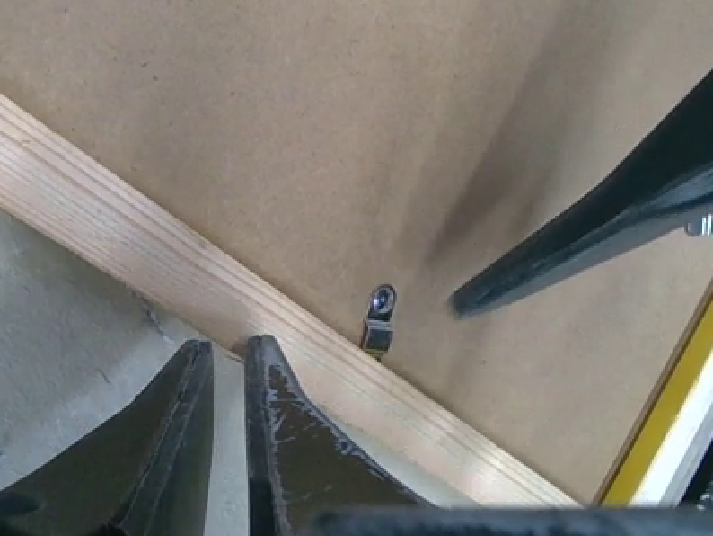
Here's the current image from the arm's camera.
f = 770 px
From where this photo was taken, how far away is point x=580, y=533?
Options: 0.7 cm | 3.4 cm | 1.5 cm
3.4 cm
Say whether point x=566, y=232 is located less than 40 cm from the camera that shot this.
Options: Yes | No
Yes
Depth to point x=582, y=348, please.
Options: 10.5 cm | 50.1 cm | 23.0 cm
23.0 cm
If I'm looking through this camera, how far away is point x=679, y=22?
Options: 31.3 cm | 22.1 cm
22.1 cm
